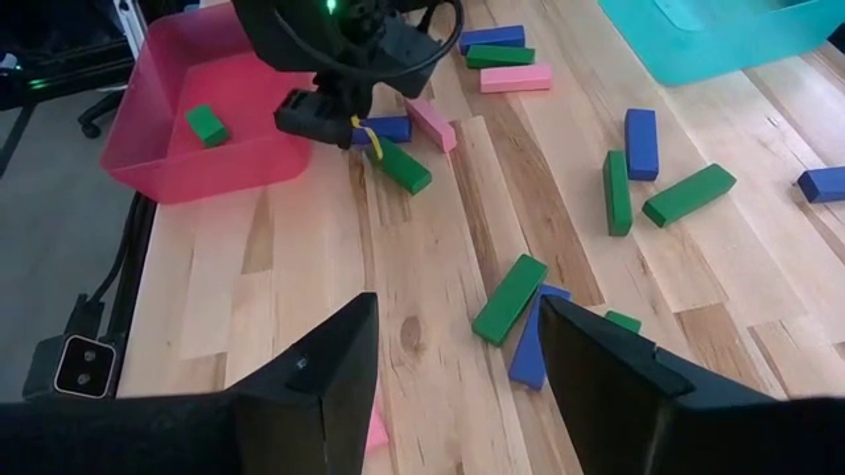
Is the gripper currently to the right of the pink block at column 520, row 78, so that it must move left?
No
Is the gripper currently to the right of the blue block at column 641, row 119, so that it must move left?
No
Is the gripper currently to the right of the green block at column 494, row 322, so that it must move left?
No
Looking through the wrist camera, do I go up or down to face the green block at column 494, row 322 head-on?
Down
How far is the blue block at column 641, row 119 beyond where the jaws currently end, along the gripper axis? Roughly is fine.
13 in
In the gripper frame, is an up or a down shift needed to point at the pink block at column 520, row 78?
Up
